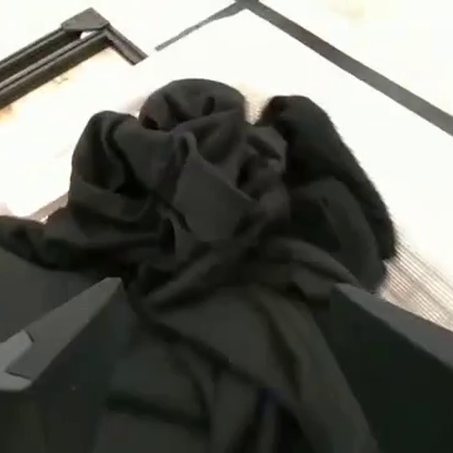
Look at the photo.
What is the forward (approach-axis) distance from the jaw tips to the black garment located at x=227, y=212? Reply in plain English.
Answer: The axial distance from the jaws to the black garment located at x=227, y=212 is 9.8 cm.
